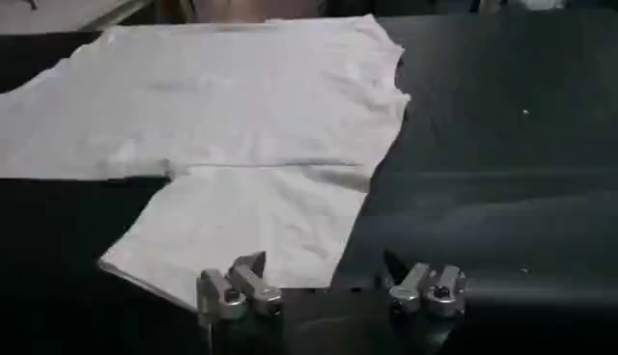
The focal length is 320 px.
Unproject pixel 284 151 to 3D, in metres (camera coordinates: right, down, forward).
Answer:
(-0.030, -0.033, 0.347)

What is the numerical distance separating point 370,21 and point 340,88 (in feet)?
0.805

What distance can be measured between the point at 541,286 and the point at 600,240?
0.072 m

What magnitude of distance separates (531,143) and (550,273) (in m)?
0.159

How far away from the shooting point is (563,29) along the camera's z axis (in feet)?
1.714

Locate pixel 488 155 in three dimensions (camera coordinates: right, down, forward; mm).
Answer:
(183, -27, 324)

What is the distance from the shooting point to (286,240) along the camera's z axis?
267mm

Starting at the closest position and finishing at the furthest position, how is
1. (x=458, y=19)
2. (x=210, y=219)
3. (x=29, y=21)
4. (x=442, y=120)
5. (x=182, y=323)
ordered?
(x=182, y=323)
(x=210, y=219)
(x=442, y=120)
(x=458, y=19)
(x=29, y=21)

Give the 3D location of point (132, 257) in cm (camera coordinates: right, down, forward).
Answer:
(-15.3, 6.4, 26.7)

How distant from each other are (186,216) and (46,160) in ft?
0.772

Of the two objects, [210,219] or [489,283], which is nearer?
[489,283]

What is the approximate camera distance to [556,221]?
26.1 cm

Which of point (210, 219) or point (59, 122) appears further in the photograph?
point (59, 122)

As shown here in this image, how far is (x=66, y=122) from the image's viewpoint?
1.446 feet

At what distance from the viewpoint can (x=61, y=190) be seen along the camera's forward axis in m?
0.346

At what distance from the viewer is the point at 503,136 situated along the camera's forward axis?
343mm

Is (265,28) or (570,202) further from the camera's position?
(265,28)

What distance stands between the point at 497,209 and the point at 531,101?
0.198 m

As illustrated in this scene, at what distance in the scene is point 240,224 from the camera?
0.283 m

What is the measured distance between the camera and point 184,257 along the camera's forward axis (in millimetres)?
263

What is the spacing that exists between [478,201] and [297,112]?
0.758ft

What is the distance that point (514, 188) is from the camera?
11.44 inches

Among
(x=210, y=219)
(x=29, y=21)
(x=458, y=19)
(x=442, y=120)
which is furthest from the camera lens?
(x=29, y=21)
